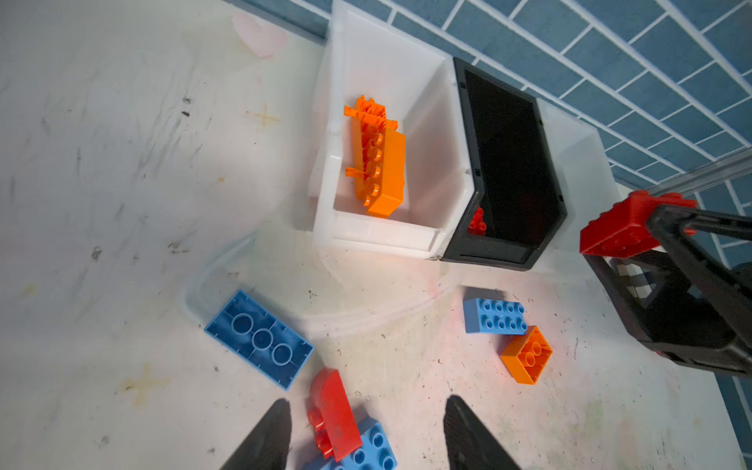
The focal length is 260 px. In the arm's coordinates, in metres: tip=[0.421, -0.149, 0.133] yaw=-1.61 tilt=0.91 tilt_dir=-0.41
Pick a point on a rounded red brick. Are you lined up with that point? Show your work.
Rounded red brick: at (331, 410)
Where the gripper would land, going straight down: (299, 379)
Gap right in the image ≈ 0.017 m
Gap up in the image ≈ -0.016 m
Image right, in the arm's axes = (cos(yaw), sin(yaw)) = (cos(-1.61), sin(-1.61)) = (-0.039, -0.999)
Image up, in the arm's axes = (-sin(yaw), cos(yaw)) = (0.999, -0.039)
Move = gap right · image right + gap up · image up = 0.017 · (-0.039, -0.999) + (-0.016) · (0.999, -0.039) = (-0.017, -0.016) m
Target = tip + move = (0.421, -0.149) + (-0.017, -0.016) = (0.404, -0.165) m
Distance to move = √((-0.017)² + (-0.016)²) = 0.023 m
Lined up (within 0.02 m)? 0.023 ≥ 0.02, so no
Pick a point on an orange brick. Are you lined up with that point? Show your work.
Orange brick: at (527, 356)
Where the gripper would land, going straight down: (299, 379)
Gap right in the image ≈ 0.227 m
Gap up in the image ≈ 0.015 m
Image right, in the arm's axes = (cos(yaw), sin(yaw)) = (cos(-1.61), sin(-1.61)) = (-0.039, -0.999)
Image up, in the arm's axes = (-sin(yaw), cos(yaw)) = (0.999, -0.039)
Move = gap right · image right + gap up · image up = 0.227 · (-0.039, -0.999) + 0.015 · (0.999, -0.039) = (0.006, -0.227) m
Target = tip + move = (0.421, -0.149) + (0.006, -0.227) = (0.427, -0.376) m
Distance to move = √(0.006² + (-0.227)²) = 0.227 m
Lined up (within 0.02 m)? 0.227 ≥ 0.02, so no
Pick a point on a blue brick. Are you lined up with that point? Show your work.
Blue brick: at (494, 316)
Where the gripper would land, going straight down: (299, 379)
Gap right in the image ≈ 0.186 m
Gap up in the image ≈ 0.050 m
Image right, in the arm's axes = (cos(yaw), sin(yaw)) = (cos(-1.61), sin(-1.61)) = (-0.039, -0.999)
Image up, in the arm's axes = (-sin(yaw), cos(yaw)) = (0.999, -0.039)
Move = gap right · image right + gap up · image up = 0.186 · (-0.039, -0.999) + 0.050 · (0.999, -0.039) = (0.043, -0.188) m
Target = tip + move = (0.421, -0.149) + (0.043, -0.188) = (0.464, -0.337) m
Distance to move = √(0.043² + (-0.188)²) = 0.193 m
Lined up (within 0.02 m)? 0.193 ≥ 0.02, so no
